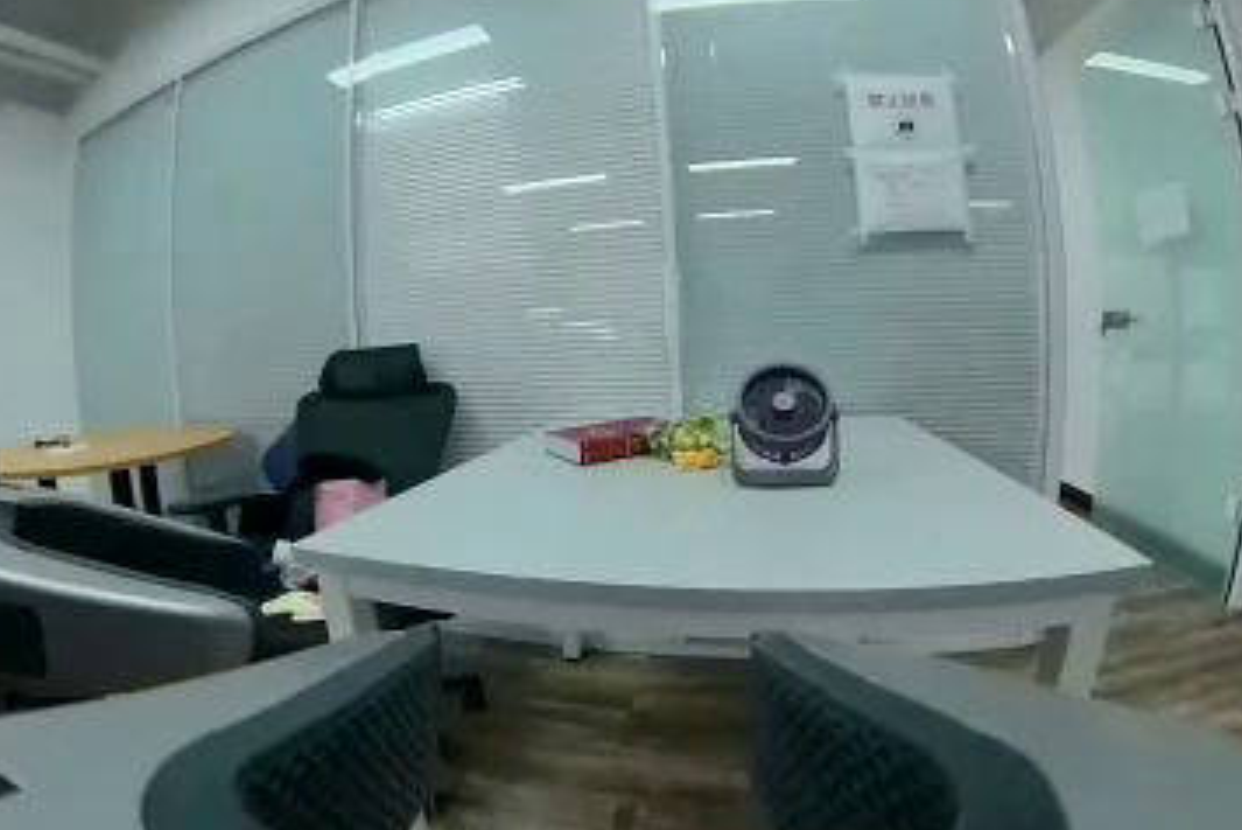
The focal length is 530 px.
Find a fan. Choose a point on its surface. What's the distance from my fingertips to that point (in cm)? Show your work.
Where the fingertips would meet: at (555, 630), depth ≈ 10.7 cm
Fan: at (785, 425), depth ≈ 79.8 cm
Ahead = object depth - fingertip depth = 79.8 - 10.7 = 69.1 cm
Right of the fingertips ≈ 31.5 cm
Down from the fingertips ≈ 1.5 cm
Distance = sqrt(ahead^2 + right^2 + down^2) = sqrt(69.1^2 + 31.5^2 + 1.5^2) = 76.0 cm
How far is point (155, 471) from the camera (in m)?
1.812
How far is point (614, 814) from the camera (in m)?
0.961
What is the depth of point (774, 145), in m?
1.391
